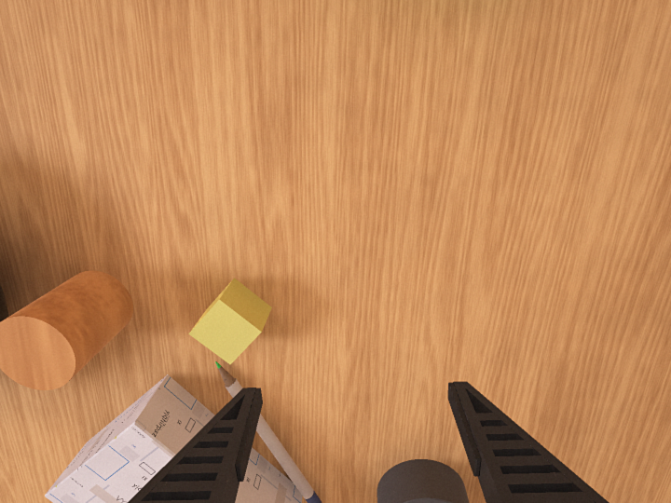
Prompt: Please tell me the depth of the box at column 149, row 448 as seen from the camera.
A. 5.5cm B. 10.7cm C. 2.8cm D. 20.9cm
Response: D

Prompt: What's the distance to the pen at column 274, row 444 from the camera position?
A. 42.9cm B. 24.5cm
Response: B

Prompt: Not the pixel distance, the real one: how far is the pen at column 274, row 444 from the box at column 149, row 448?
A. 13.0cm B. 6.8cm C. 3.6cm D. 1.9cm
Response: B

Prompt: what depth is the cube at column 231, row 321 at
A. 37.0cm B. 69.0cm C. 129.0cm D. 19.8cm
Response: D

